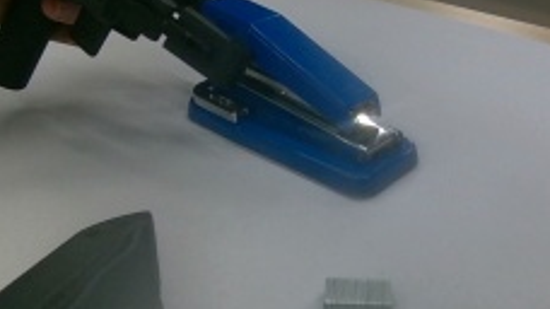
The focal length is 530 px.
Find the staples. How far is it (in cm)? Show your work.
Pixel: (360, 298)
Opposite edges: (322, 299), (394, 299)
Span in pixels = 394 − 322 = 72 px
Real span ≈ 2.5 cm
Depth = focal length × real span / span in pixels = 530 × 2.5 / 72 = 18.4 cm
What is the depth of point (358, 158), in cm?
24.1
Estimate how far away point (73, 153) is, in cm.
26.7
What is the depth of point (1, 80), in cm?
28.6
